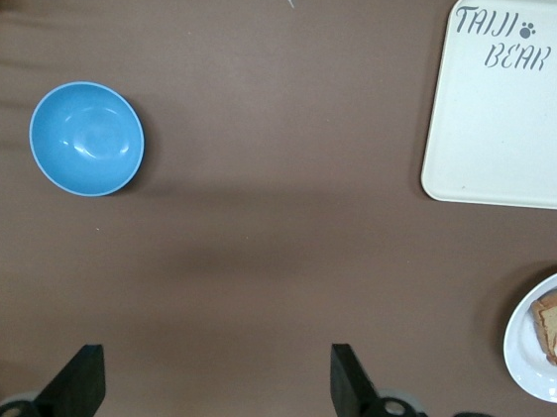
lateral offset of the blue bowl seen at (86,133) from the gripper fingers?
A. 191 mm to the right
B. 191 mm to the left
B
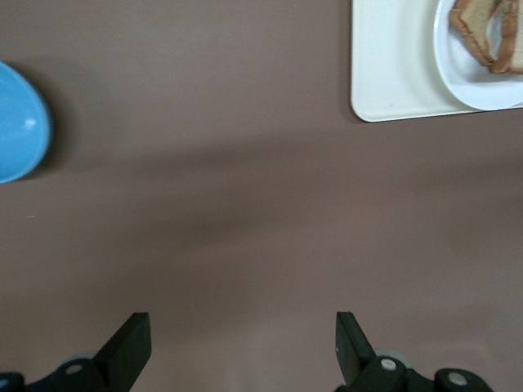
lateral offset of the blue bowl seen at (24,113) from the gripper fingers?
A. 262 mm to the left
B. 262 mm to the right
A
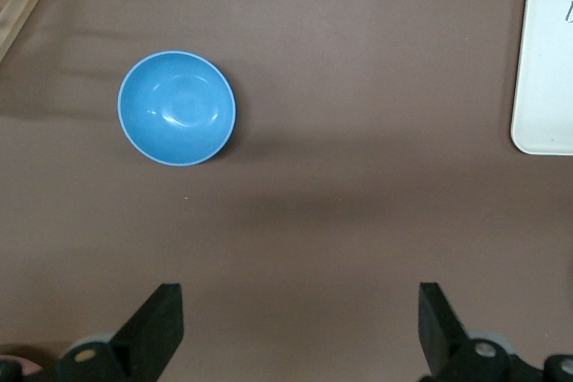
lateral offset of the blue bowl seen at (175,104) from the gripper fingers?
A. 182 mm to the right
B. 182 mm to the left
B
